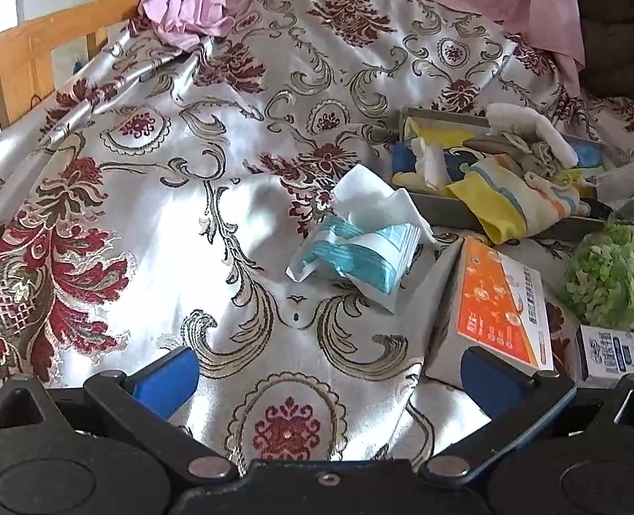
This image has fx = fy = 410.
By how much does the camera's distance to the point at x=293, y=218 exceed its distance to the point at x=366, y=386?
12.6 centimetres behind.
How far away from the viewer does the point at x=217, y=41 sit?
67.7 centimetres.
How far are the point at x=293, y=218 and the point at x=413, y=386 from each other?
Somewhere around 18.7 centimetres.
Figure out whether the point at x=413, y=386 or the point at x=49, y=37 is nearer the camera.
The point at x=413, y=386 is nearer the lens.
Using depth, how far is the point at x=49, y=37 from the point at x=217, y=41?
It comes to 33.4 centimetres.
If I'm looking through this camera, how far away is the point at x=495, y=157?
Approximately 41.8 centimetres.
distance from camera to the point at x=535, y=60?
It's 66.4 centimetres away.
